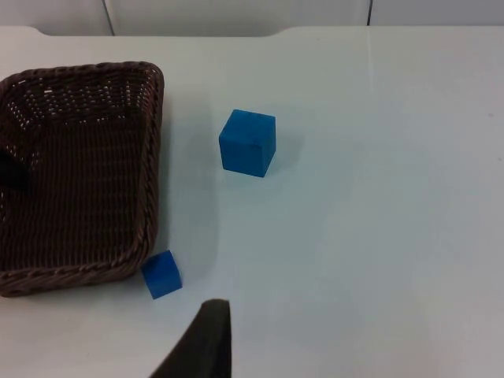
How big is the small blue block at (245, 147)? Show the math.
Physical size ~ 6.6 cm
Opposite edges: (241, 172), (253, 113)
Size in the image = sqrt((253 - 241)**2 + (172 - 113)**2) = 60 px
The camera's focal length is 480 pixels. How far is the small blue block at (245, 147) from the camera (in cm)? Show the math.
Depth = focal length * physical size / size in the image = 480 * 6.6 / 60 = 52.8 cm
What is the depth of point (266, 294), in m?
0.435
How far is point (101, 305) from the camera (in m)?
0.436
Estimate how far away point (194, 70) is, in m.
0.671
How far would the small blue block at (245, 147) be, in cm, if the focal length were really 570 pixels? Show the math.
Depth = focal length * physical size / size in the image = 570 * 6.6 / 60 = 62.7 cm
